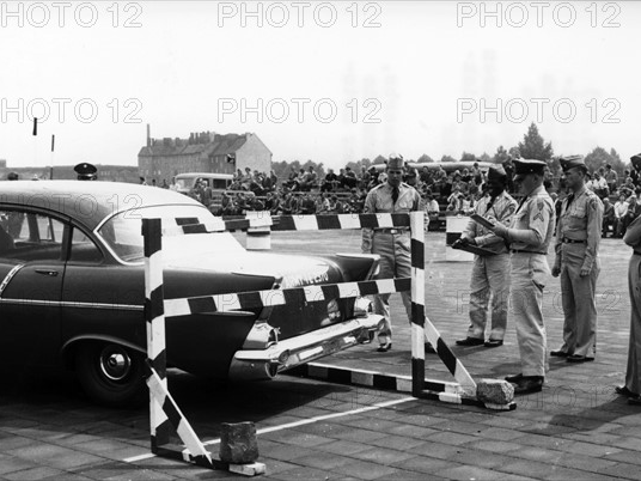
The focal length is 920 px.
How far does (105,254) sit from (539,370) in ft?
11.3

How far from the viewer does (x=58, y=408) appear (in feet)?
21.8

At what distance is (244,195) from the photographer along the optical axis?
41.0 m

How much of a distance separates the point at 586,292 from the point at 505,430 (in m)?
3.01

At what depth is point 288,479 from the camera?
500 centimetres

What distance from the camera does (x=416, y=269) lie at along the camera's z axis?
6.94 meters

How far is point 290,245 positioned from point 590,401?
21616 mm

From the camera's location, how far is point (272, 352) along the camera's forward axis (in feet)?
19.6

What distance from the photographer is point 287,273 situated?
6.39 meters

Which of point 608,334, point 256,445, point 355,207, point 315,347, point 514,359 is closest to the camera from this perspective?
point 256,445

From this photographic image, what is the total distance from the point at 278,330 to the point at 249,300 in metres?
0.45

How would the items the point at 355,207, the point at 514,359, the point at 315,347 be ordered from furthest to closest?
the point at 355,207 > the point at 514,359 > the point at 315,347

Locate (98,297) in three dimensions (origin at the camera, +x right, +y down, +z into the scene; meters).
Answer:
(-1.54, 0.39, 6.39)

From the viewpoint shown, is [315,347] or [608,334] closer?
[315,347]

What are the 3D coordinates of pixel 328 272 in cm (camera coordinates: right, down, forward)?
(6, 24, 689)

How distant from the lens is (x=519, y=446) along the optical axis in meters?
5.59

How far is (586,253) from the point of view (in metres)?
8.54

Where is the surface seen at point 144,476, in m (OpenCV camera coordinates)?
(-0.97, 1.29, 5.04)

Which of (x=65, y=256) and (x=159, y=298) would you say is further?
(x=65, y=256)

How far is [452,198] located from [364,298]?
25.7m

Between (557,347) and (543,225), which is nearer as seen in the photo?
(543,225)

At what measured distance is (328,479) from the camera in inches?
195

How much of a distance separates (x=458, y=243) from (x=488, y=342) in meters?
1.39
